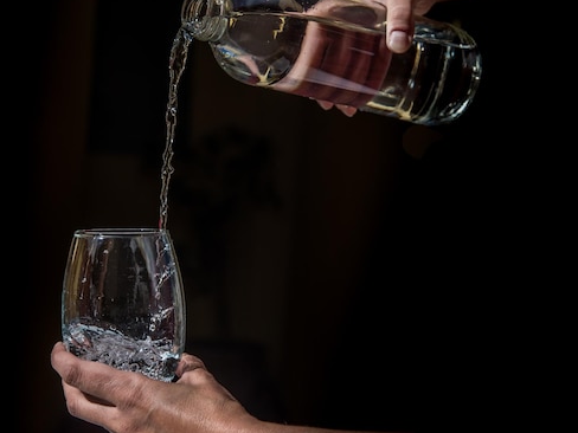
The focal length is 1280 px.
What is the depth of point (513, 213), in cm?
123.6
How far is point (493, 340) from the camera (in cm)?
121.8
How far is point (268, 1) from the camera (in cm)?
105.8
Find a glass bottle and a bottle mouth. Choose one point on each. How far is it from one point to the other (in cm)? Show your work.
Glass bottle: at (333, 49), depth: about 107.1 cm
Bottle mouth: at (205, 13), depth: about 104.1 cm
Gap across the image: about 10.9 cm
Depth gap = 107.1 - 104.1 = 3.0 cm
Straight-line distance = sqrt(gap across the image^2 + depth gap^2) = sqrt(10.9^2 + 3.0^2) = 11.3 cm
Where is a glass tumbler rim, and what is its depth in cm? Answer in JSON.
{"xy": [119, 232], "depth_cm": 100.6}
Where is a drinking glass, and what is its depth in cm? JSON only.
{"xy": [124, 301], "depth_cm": 98.3}
